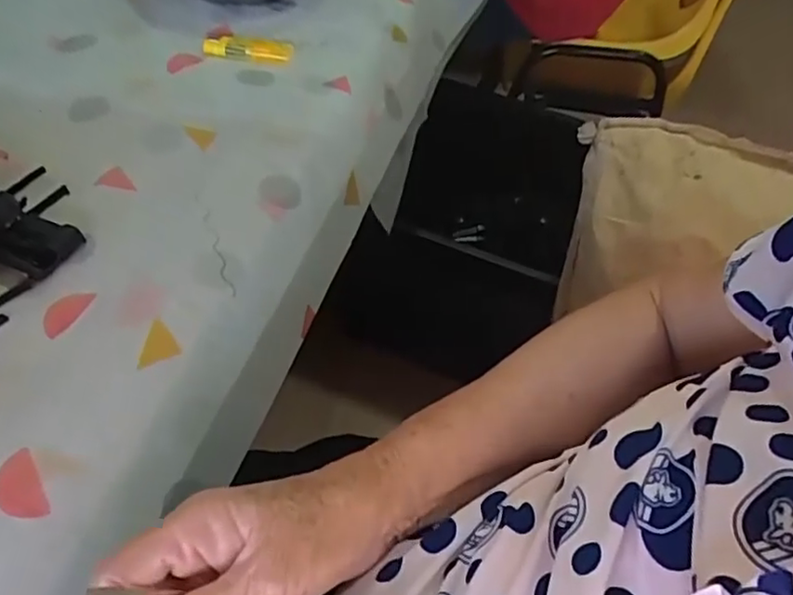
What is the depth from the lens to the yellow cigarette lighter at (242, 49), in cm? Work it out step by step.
Opposite edges: (202, 44), (293, 53)
Physical size parallel to the image plane ≈ 8.6 cm
Size in pixels = √((293 − 202)² + (53 − 44)²) = 91 px
Focal length ≈ 610 px
Depth = focal length × physical size / size in pixels = 610 × 8.6 / 91 = 57.6 cm
